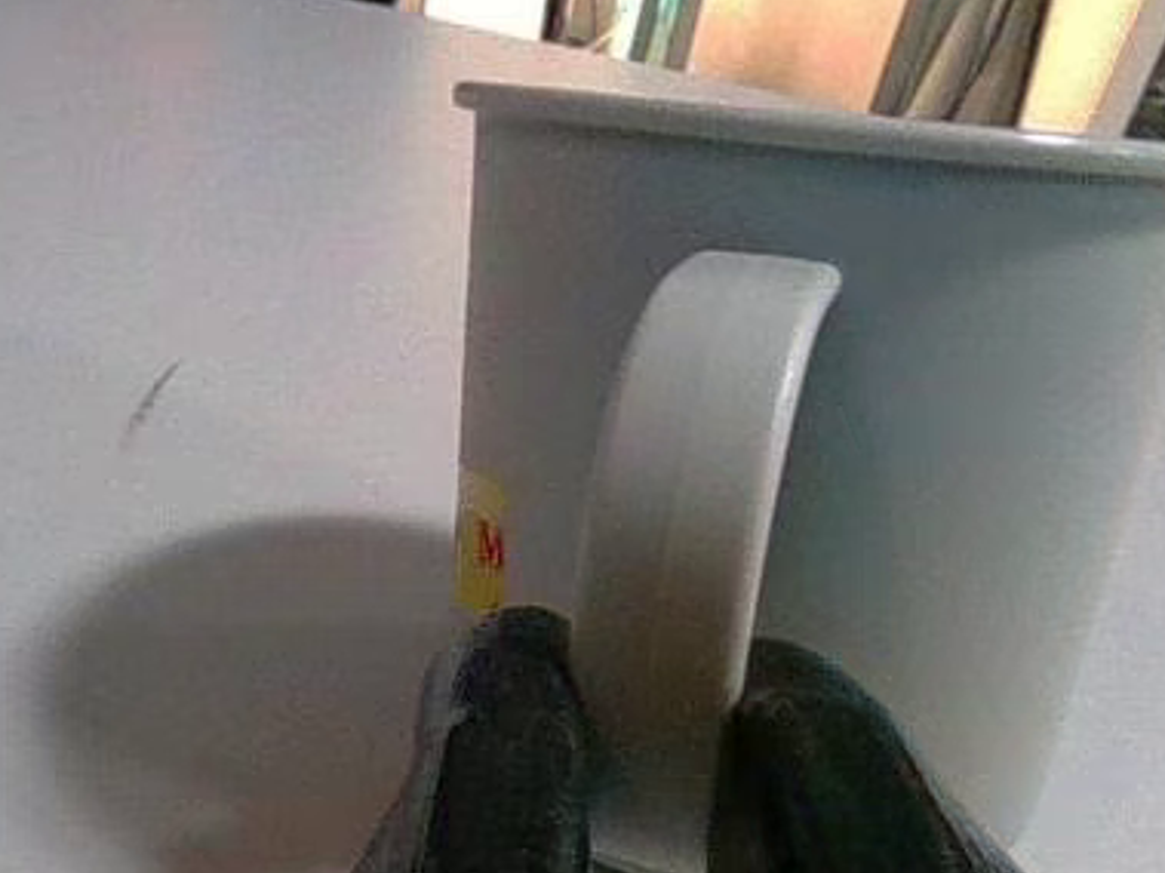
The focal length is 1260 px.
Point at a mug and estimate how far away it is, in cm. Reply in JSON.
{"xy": [825, 287], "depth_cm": 9.6}
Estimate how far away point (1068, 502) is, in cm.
12.1
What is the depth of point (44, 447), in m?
0.20
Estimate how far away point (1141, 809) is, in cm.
17.5
